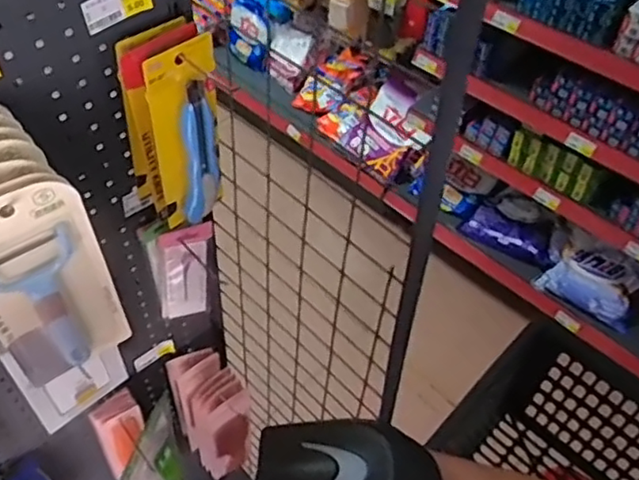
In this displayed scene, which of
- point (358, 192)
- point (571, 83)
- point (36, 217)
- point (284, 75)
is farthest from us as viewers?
point (284, 75)

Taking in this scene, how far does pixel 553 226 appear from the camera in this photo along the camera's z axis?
1723 mm

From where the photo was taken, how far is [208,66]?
1.708ft

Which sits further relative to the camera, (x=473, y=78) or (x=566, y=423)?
(x=473, y=78)

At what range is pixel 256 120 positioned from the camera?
215.4 cm

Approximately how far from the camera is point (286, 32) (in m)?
2.247

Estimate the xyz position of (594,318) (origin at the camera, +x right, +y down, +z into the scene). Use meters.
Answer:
(0.699, 0.197, 1.638)

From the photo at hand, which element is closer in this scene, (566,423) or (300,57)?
(566,423)

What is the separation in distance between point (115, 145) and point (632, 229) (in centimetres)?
123.8

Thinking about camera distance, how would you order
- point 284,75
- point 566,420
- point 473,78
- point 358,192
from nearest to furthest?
point 566,420, point 473,78, point 358,192, point 284,75

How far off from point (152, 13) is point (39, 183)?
21.1cm

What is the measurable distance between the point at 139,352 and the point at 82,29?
0.479 metres

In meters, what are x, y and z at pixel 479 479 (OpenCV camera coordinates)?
(0.091, 0.136, 0.373)

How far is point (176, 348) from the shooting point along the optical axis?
35.66 inches

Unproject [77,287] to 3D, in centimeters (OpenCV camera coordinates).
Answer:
(-18.7, 3.6, 47.3)

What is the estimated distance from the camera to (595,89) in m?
1.291

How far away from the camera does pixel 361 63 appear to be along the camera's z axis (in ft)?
7.029

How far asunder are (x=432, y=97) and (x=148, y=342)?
1.086 meters

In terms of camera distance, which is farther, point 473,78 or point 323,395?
point 473,78

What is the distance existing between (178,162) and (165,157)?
15 mm

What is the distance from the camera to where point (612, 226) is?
1.466 m

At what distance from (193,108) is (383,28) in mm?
1466

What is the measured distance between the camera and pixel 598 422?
1026 mm
